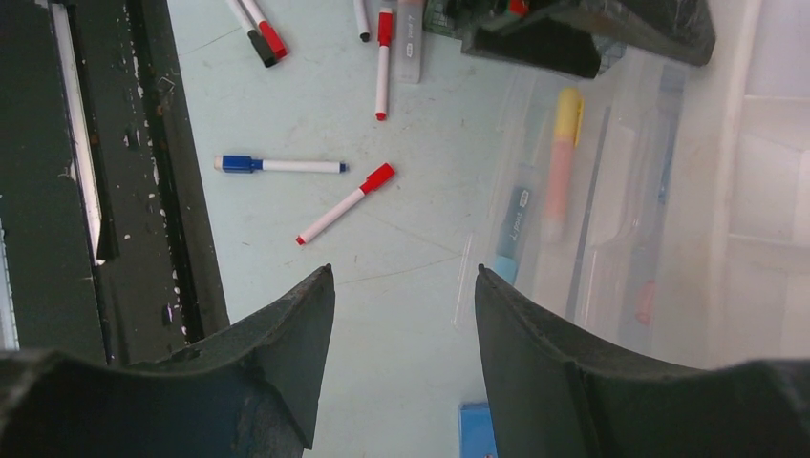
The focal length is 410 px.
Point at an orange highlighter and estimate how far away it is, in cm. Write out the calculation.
Location: (569, 102)
Opposite edges: (551, 243), (572, 88)
Apparent size = sqrt((572 - 551)^2 + (243 - 88)^2) = 156 px
True size ≈ 11.7 cm
Depth = focal length * true size / apparent size = 410 * 11.7 / 156 = 30.8 cm
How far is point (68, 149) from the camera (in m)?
0.341
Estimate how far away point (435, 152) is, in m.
0.389
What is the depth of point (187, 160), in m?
0.359
